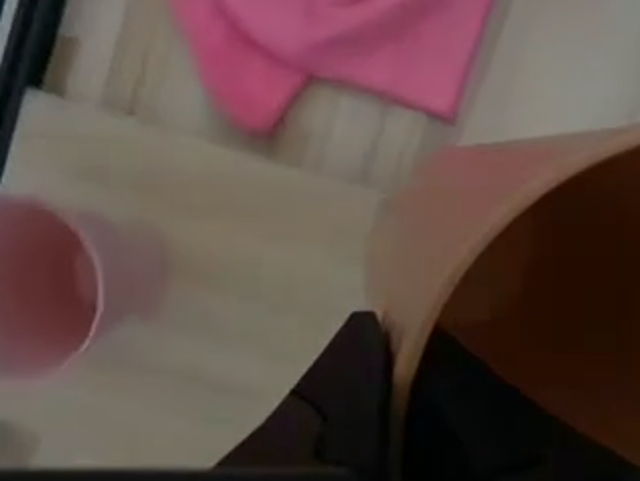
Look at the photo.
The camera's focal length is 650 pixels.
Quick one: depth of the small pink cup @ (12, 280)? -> 0.318m
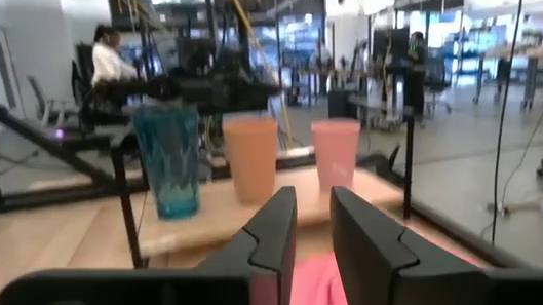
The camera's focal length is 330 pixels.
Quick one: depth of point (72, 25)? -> 4.697m
